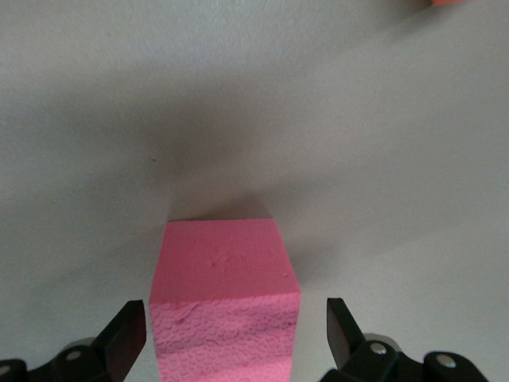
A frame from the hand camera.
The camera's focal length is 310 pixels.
Q1. What's the left-right and up-down distance between where the gripper is pointing and the pink cube? Report lengths in cm. Count left and up as positive.
A1. (0.1, 2.6)

Q2. Could you estimate how far the pink cube is from the camera? Report lengths in cm.
A2. 11.3

